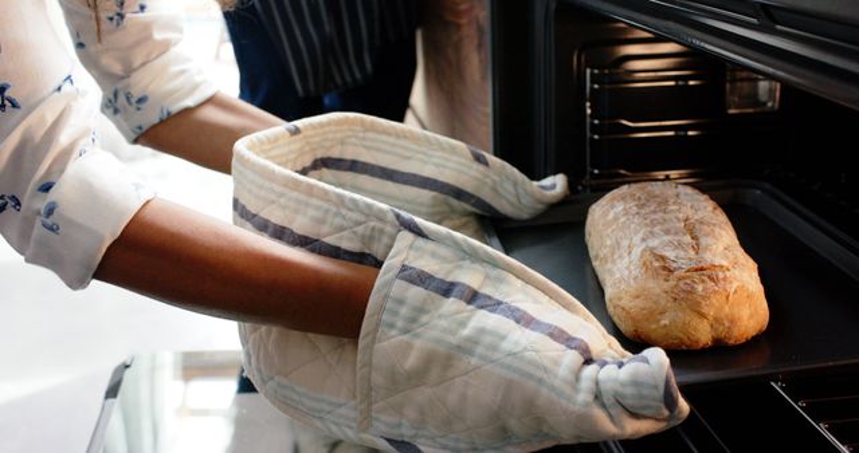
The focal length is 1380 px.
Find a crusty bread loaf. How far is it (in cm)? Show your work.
Position in the image: (674, 267)
Endpoints: (600, 199), (749, 338)
Size in pixels = √((749 - 600)² + (338 - 199)²) = 204 px
Real size ≈ 21.0 cm
Distance from the camera = focal length × real size / size in pixels = 1380 × 21.0 / 204 = 142.1 cm
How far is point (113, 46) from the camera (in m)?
1.680
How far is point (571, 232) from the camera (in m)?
1.668
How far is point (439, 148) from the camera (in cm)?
158.1
